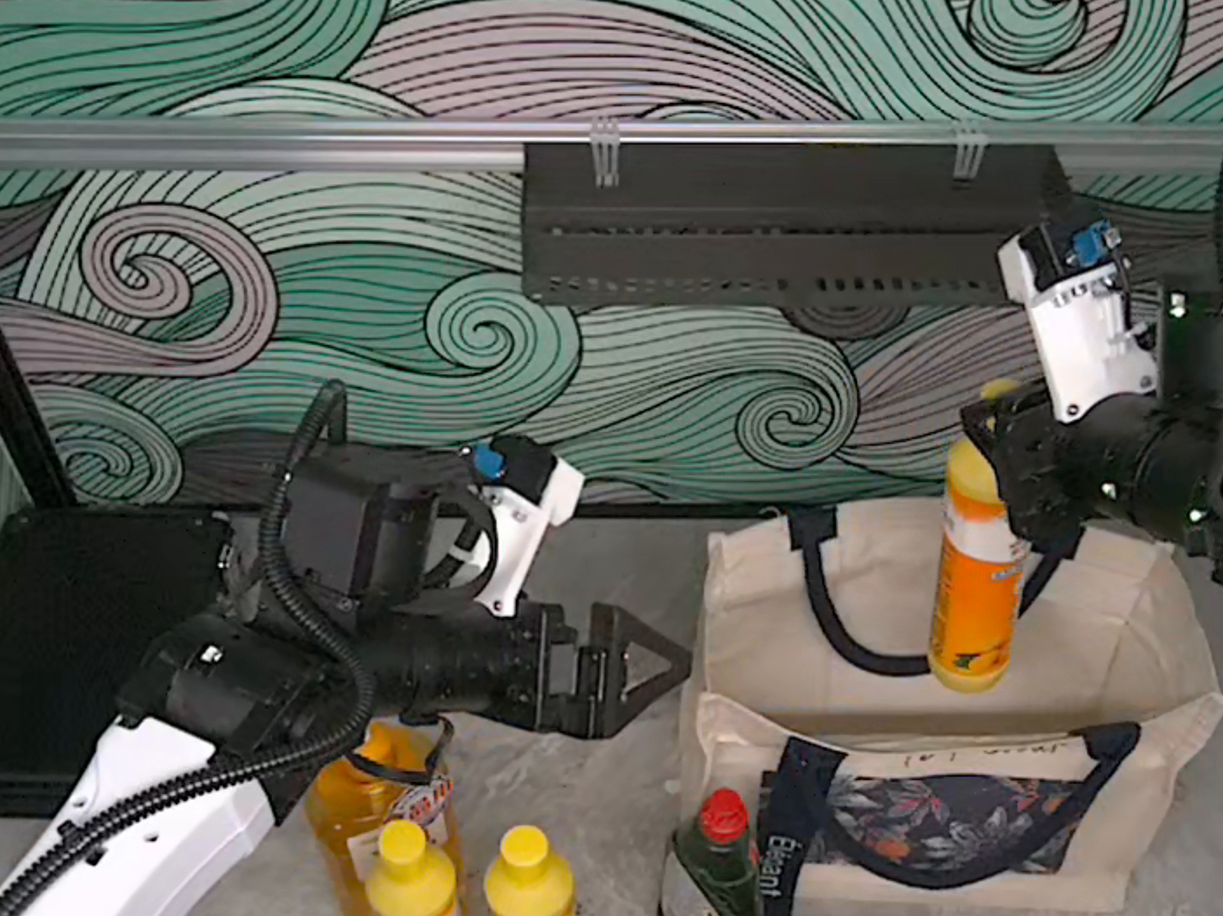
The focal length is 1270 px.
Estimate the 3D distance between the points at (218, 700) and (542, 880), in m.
0.290
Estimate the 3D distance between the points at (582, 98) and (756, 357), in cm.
28.1
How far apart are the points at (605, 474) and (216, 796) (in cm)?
80.8
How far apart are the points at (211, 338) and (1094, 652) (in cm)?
79.0
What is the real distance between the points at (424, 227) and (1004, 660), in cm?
58.1
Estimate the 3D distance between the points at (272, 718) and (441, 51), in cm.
63.7
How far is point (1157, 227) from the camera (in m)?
1.036
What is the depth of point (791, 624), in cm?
95.7
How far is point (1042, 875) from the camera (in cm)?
95.3
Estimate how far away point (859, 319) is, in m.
1.117
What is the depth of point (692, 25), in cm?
91.5
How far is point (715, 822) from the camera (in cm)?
79.2
